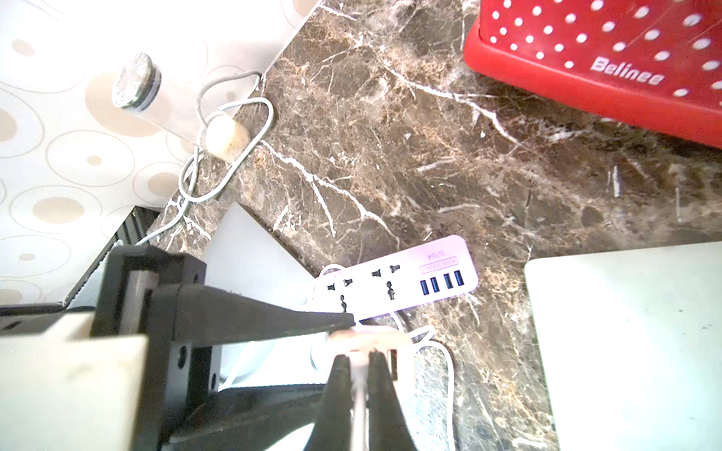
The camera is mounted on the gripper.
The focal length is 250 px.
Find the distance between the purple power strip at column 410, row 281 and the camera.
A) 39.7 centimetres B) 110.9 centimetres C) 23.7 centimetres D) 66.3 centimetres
C
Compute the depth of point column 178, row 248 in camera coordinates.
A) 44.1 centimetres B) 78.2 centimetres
A
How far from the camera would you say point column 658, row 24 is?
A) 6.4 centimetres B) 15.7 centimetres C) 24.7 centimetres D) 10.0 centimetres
B
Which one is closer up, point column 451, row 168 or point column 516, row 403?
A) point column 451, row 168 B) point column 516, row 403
B
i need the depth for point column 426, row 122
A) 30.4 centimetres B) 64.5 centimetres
A
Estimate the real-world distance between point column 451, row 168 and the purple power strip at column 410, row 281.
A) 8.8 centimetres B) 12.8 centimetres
B
